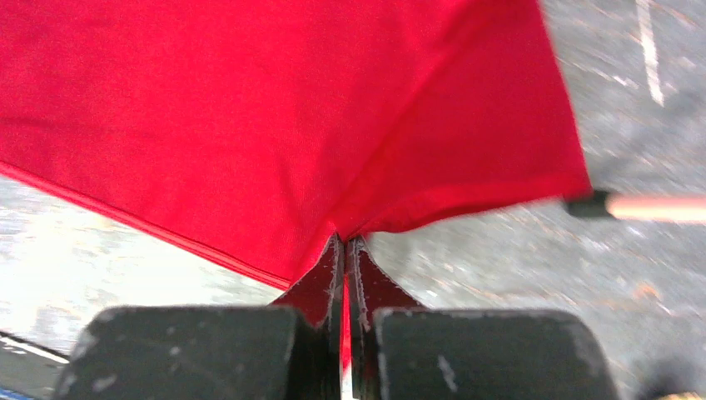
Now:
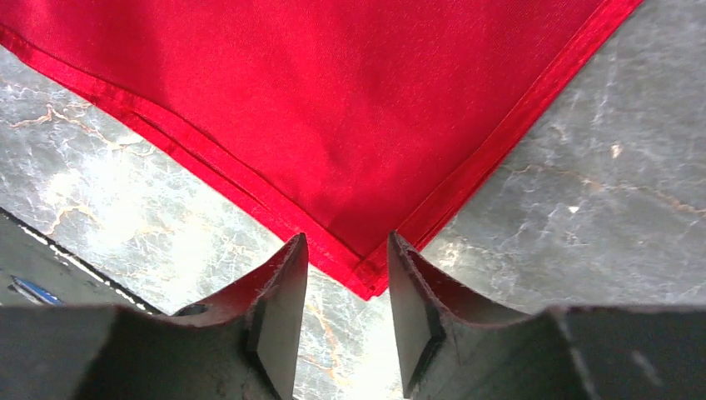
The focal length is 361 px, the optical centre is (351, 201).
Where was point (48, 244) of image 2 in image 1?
[1, 338]
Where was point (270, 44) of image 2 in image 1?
[262, 206]
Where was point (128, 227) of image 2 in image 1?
hidden
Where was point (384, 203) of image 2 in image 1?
hidden
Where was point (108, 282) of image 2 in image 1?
hidden
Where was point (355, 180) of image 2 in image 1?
hidden
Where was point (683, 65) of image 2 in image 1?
[470, 234]
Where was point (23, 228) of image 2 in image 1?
out of view
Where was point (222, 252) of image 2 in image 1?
hidden
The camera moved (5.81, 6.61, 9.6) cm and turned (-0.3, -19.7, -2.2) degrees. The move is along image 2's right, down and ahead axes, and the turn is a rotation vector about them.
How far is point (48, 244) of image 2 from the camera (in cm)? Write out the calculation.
Match in image 1: (1, 338)
Lens distortion: small
With the camera's turn undone = (1, 338) rotated by (0.3, 19.7, 2.2) degrees = (184, 298)
Shift in x = 184 - 48 = 136 px
Pixels from centre = 184 - 351 = -167 px
Depth = (focal length * move right - pixels from centre * move ahead) / shift = (361 * 5.81 - (-167) * 9.6) / 136 = (2097.41 - (-1603.2)) / 136 = 3700.61 / 136 = 27.2 cm
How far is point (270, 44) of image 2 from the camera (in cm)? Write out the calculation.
Match in image 1: (262, 206)
Lens distortion: small
With the camera's turn undone = (262, 206) rotated by (0.3, 19.7, 2.2) degrees = (388, 203)
Shift in y = 203 - 44 = 159 px
Pixels from centre = 203 - 201 = 2 px
Depth = (focal length * move down - pixels from centre * move ahead) / shift = (361 * 6.61 - 2 * 9.6) / 159 = (2386.21 - 19.2) / 159 = 2367.01 / 159 = 14.9 cm
